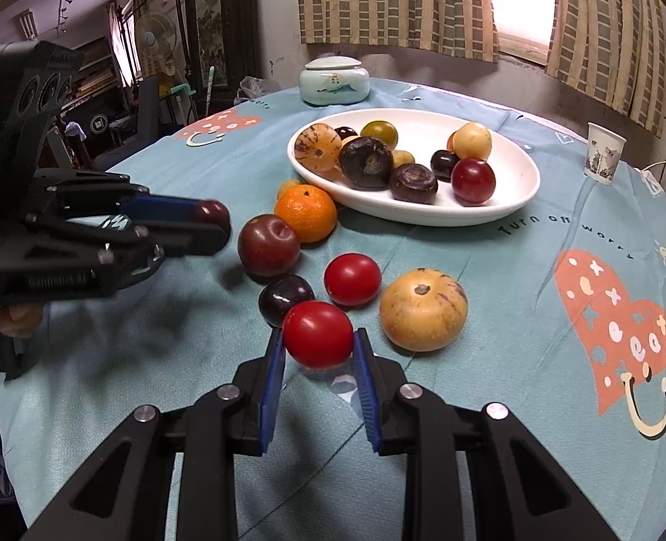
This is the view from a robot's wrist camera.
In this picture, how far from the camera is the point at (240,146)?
13.3 inches.

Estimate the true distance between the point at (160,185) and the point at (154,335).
8.5 inches.

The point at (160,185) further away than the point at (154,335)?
Yes.

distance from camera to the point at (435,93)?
20.2 inches.

